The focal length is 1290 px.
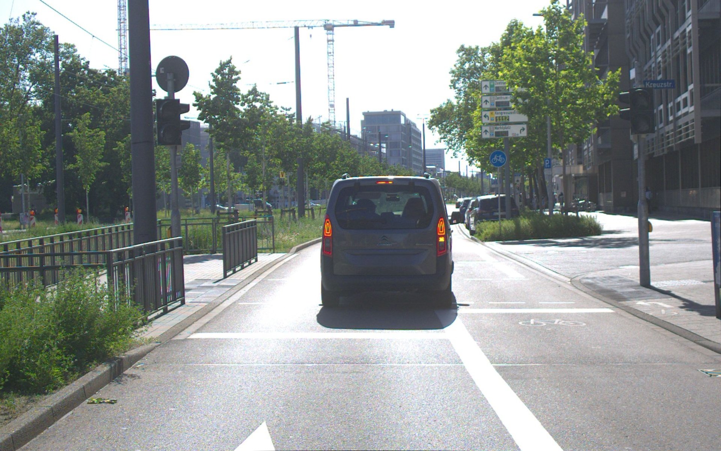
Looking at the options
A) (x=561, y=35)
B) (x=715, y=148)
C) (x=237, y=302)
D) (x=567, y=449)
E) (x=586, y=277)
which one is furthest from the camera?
(x=715, y=148)

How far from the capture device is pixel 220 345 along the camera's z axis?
13332 millimetres

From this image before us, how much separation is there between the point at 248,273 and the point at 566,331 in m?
11.1

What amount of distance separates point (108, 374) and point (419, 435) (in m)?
3.22

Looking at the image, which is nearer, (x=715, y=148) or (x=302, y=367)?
(x=302, y=367)

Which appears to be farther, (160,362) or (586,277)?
(586,277)

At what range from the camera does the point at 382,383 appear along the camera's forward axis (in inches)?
422

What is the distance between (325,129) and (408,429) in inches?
2352

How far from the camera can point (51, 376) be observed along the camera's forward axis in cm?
973

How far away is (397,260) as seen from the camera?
16.9 meters

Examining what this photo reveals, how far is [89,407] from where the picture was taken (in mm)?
9386

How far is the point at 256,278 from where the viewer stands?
23.7 meters

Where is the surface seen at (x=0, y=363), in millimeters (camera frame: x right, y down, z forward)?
(-2360, 937, 8486)

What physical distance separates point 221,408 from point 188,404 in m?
0.31

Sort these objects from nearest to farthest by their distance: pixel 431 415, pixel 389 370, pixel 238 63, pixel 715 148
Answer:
pixel 431 415 < pixel 389 370 < pixel 238 63 < pixel 715 148

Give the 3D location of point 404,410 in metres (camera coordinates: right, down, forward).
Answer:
(0.34, 1.37, 9.40)

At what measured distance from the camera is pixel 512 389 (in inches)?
411

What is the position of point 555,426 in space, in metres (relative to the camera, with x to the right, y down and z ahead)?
(1.34, 1.38, 8.71)

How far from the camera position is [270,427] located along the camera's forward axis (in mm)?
8781

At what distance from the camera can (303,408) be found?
31.0 feet

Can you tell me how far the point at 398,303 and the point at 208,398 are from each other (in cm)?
870

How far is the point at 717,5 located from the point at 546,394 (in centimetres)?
5220

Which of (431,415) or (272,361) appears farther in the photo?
(272,361)
